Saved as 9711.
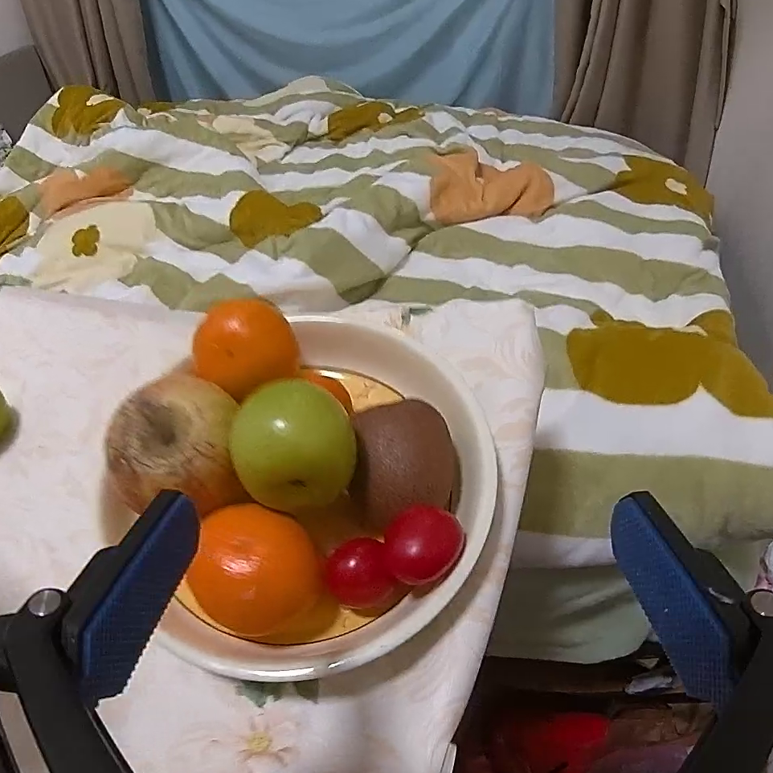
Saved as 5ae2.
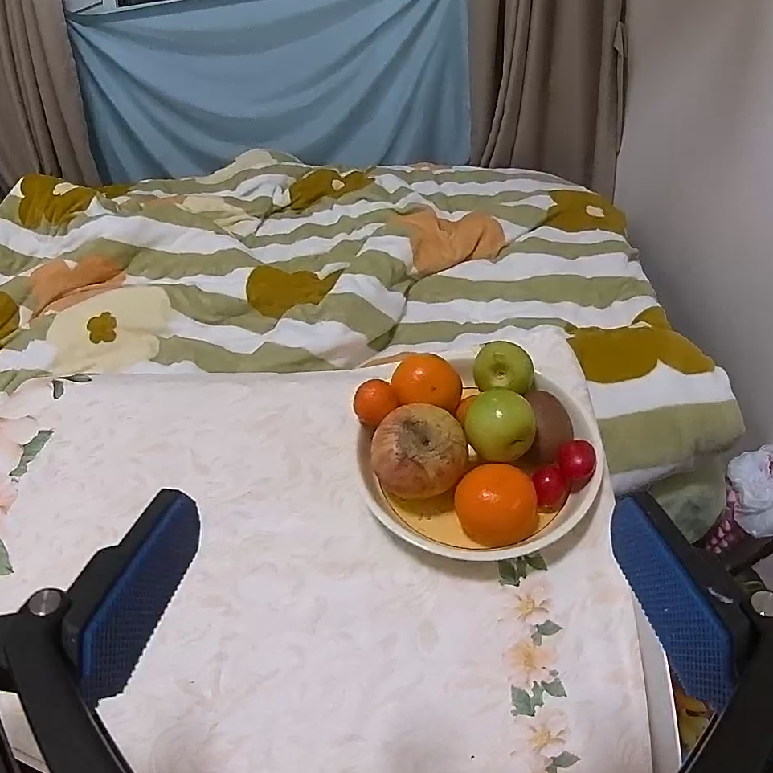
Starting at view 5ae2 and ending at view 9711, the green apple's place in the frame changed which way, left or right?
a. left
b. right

a

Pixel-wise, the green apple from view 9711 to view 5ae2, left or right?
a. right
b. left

a

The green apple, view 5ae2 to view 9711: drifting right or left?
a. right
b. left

b

